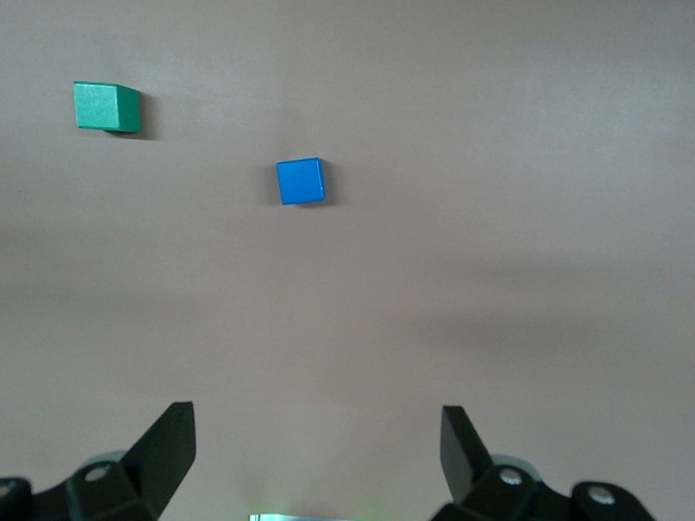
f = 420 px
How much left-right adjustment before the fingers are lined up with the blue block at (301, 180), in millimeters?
Left by 43 mm
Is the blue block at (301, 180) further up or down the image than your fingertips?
Up
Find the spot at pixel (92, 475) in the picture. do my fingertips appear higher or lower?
Higher
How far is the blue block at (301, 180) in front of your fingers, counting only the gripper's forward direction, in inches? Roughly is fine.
13 in
